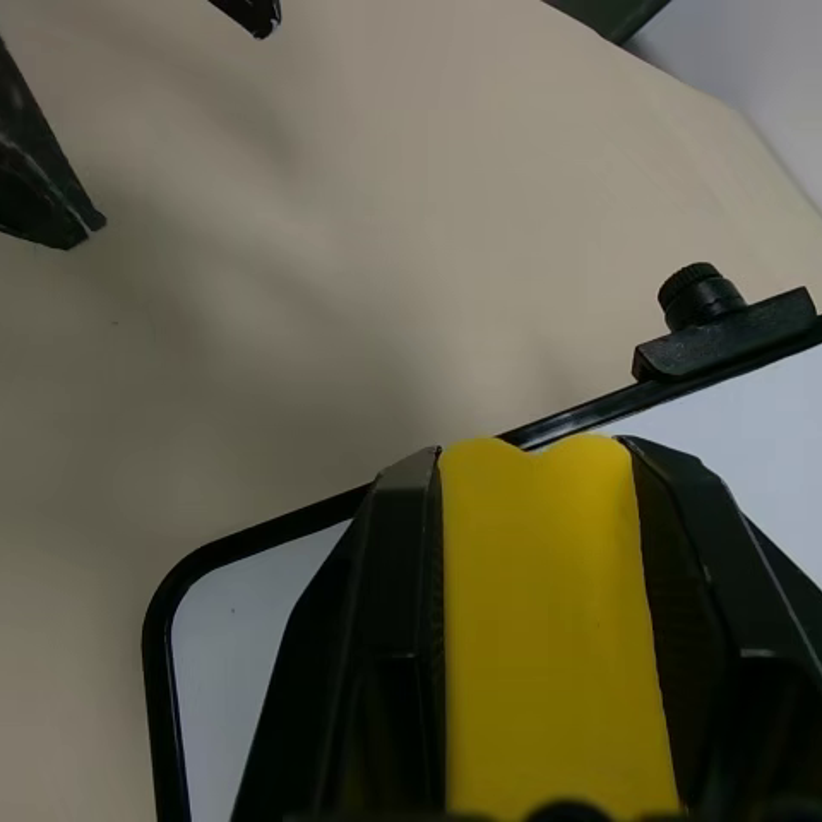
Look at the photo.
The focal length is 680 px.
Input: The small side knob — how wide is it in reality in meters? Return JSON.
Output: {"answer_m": 0.013}
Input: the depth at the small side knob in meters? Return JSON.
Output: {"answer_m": 0.128}
